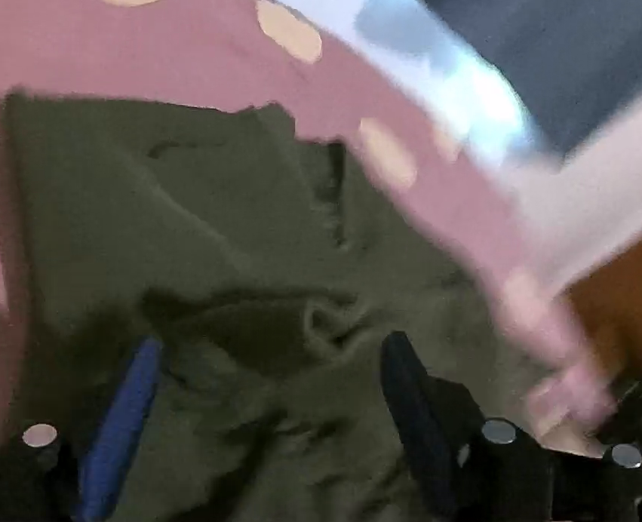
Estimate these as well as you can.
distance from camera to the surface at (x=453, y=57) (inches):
37.3
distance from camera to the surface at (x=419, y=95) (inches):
40.3
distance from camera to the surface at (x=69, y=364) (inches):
6.5
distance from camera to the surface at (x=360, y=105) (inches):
23.0
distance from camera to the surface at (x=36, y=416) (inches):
5.8
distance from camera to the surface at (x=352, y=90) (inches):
23.3
